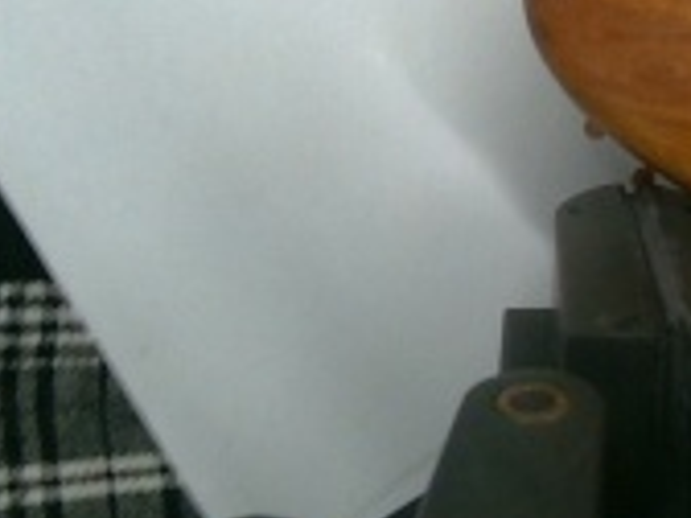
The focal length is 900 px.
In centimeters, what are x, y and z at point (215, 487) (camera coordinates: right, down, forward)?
(-1.9, 3.6, 15.0)

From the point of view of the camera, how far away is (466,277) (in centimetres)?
13.7

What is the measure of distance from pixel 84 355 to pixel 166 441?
0.115ft

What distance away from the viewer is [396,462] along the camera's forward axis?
0.139 m

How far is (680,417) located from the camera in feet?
0.238

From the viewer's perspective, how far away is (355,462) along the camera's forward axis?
5.57 inches

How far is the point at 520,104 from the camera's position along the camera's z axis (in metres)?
0.136

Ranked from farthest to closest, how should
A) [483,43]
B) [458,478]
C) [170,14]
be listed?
[170,14], [483,43], [458,478]

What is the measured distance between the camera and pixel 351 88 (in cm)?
14.6

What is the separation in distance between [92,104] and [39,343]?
46mm

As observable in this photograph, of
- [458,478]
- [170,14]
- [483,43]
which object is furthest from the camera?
[170,14]

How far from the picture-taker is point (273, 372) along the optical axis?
148 millimetres

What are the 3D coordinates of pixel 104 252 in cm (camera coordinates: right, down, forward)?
(-3.8, -0.1, 15.9)

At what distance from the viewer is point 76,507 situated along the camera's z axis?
7.01 inches

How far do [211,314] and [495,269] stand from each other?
1.84 inches

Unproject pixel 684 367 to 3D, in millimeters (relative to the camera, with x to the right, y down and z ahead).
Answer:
(28, 9, 72)

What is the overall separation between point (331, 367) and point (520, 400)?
2.88 inches

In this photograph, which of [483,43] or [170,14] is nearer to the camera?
[483,43]

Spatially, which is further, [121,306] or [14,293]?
[14,293]

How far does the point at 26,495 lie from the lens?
176 millimetres

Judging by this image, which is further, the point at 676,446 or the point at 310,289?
the point at 310,289

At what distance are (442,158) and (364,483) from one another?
0.168 feet
